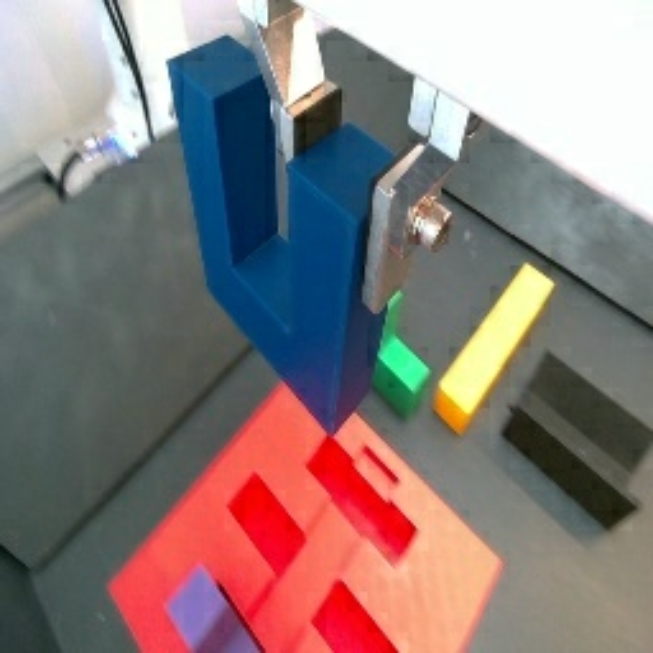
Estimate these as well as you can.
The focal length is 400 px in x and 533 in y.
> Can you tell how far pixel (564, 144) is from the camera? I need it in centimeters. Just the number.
6.6
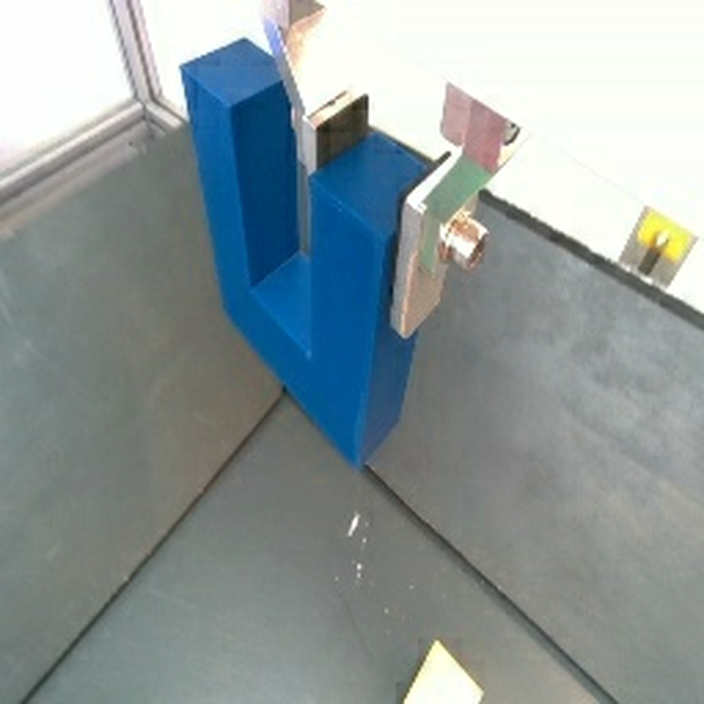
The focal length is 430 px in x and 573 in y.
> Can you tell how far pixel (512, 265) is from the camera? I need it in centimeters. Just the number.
33.6
